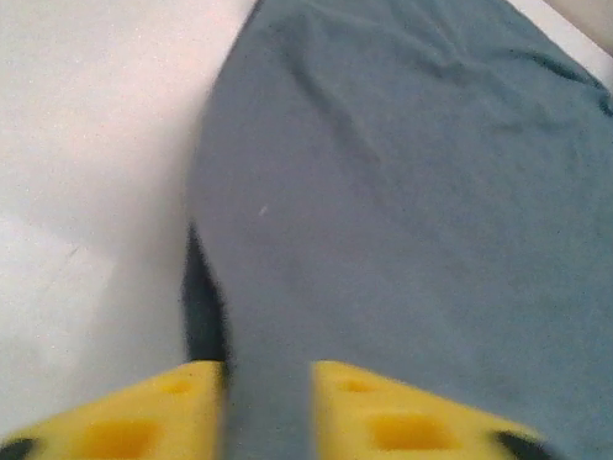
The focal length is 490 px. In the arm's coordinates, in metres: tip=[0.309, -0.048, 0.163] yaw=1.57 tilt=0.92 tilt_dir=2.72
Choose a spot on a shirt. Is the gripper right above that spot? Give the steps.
Shirt: at (417, 194)
Spot straight below the gripper: (110, 388)
Offset right in the picture ≈ 0.190 m
Offset up in the picture ≈ 0.122 m
Picture right, in the arm's axes = (cos(yaw), sin(yaw)) = (cos(1.57), sin(1.57)) = (0.001, 1.000)
Picture up, in the arm's axes = (-sin(yaw), cos(yaw)) = (-1.000, 0.001)
Move = offset right * picture right + offset up * picture up = 0.190 * (0.001, 1.000) + 0.122 * (-1.000, 0.001) = (-0.122, 0.190) m
Target = tip + move = (0.309, -0.048) + (-0.122, 0.190) = (0.187, 0.142) m
Length of the move = sqrt((-0.122)^2 + 0.190^2) = 0.226 m
Lined up (within 0.02 m)? 0.226 >= 0.02, so no
